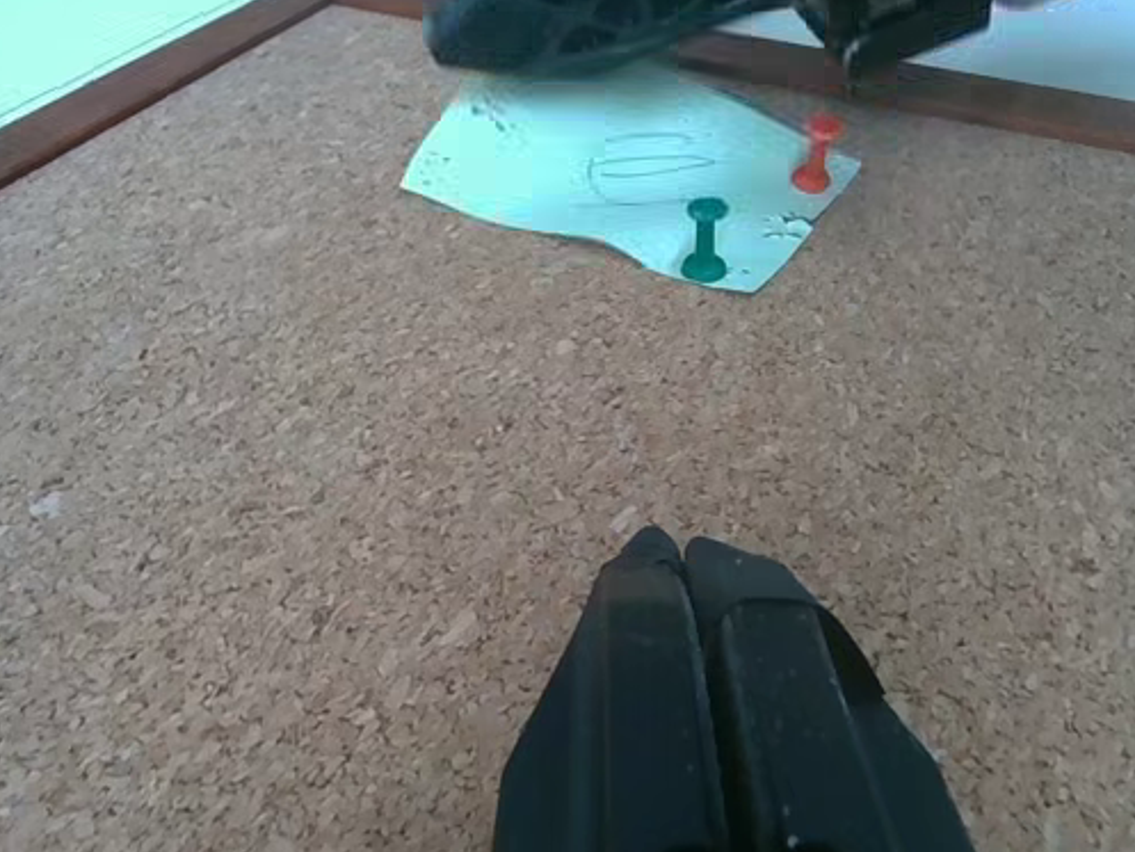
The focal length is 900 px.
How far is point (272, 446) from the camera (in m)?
0.127
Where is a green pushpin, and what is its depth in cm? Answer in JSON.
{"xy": [704, 263], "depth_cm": 15.3}
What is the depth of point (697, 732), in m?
0.067
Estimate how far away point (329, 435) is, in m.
0.128
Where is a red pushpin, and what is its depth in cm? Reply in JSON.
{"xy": [825, 126], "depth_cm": 16.4}
